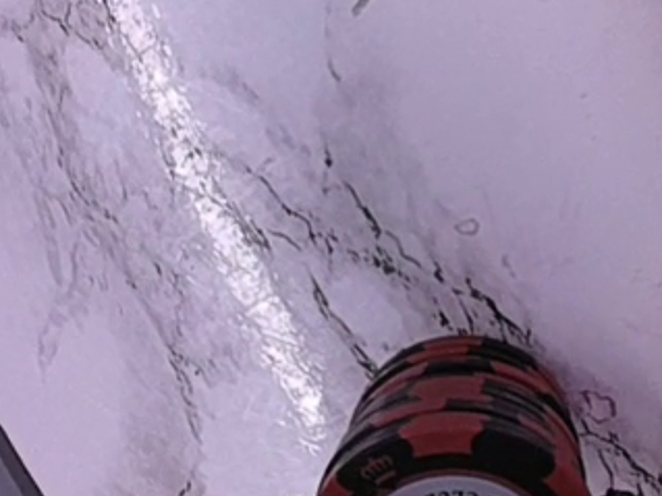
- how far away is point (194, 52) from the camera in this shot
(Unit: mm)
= 122
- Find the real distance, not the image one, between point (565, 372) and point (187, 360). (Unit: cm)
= 6.9
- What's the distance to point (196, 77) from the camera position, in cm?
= 12.3
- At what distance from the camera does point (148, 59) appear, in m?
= 0.124
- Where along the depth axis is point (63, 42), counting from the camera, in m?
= 0.127
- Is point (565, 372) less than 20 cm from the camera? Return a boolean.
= True
